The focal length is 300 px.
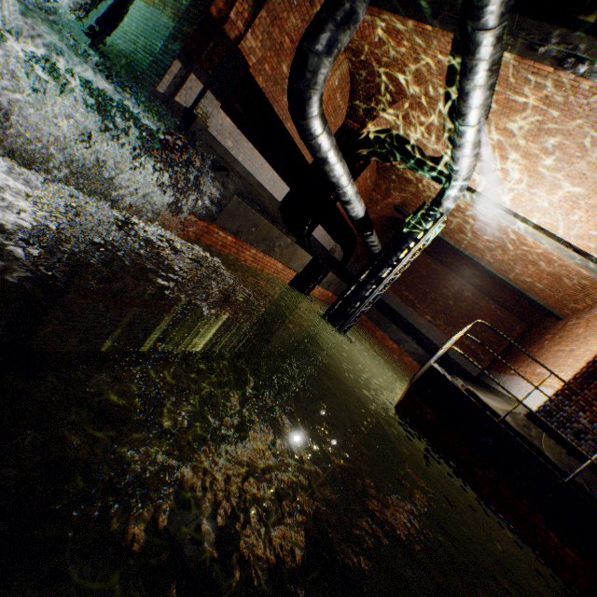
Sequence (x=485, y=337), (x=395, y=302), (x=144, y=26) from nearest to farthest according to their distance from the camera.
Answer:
(x=144, y=26) → (x=485, y=337) → (x=395, y=302)

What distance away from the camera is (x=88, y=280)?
4992mm

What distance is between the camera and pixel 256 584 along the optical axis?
211 inches

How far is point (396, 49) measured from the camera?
21.7 feet

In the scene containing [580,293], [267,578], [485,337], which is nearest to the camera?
[267,578]

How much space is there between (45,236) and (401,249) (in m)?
8.03

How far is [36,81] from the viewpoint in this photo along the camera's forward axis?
135 inches

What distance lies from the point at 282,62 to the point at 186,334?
7125 millimetres

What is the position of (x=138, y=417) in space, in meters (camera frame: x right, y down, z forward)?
(-3.43, 2.55, 6.41)

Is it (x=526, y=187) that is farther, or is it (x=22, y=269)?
(x=526, y=187)

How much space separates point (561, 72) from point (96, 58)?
1053 cm

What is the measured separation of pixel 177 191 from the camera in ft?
16.1

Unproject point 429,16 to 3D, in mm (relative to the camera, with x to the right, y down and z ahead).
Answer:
(2154, -4638, 4906)

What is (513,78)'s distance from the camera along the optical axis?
16.9 ft

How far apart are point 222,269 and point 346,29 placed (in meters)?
4.99

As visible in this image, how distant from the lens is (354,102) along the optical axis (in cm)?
928

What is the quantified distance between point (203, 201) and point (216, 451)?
19.3 ft

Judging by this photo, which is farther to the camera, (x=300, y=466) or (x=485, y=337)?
(x=485, y=337)

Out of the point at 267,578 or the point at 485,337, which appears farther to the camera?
the point at 485,337

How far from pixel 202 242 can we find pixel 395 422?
17.9 ft

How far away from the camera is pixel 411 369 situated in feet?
50.5

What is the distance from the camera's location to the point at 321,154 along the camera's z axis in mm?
6219

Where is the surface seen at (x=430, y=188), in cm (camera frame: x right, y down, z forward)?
(496, -412, 1122)
